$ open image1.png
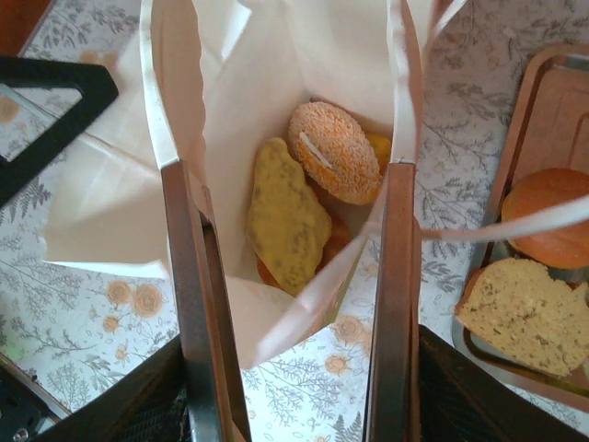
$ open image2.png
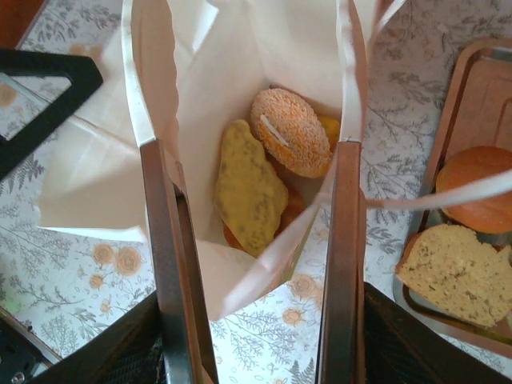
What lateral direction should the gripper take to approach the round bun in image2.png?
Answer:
Right
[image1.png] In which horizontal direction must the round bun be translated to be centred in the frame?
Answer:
Left
